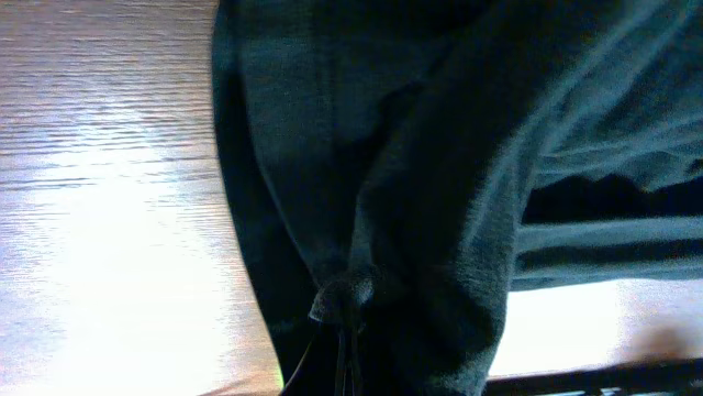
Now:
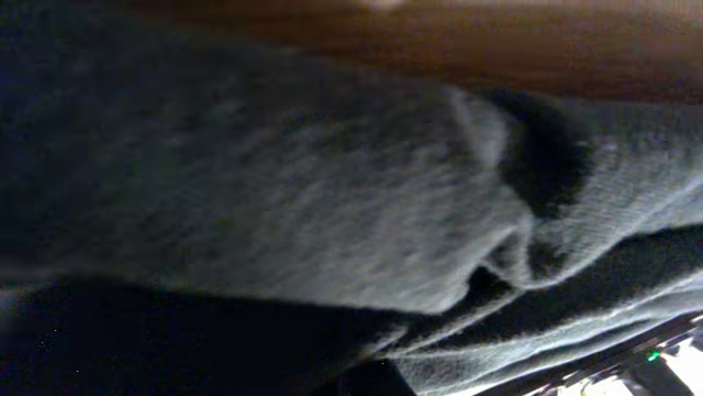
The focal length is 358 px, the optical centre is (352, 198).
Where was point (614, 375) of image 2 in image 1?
out of view
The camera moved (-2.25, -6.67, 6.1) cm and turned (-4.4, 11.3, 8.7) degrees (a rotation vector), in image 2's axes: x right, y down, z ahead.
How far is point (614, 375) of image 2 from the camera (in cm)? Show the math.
Match in image 1: out of view, so can't triangulate
Depth ≈ 45.4 cm
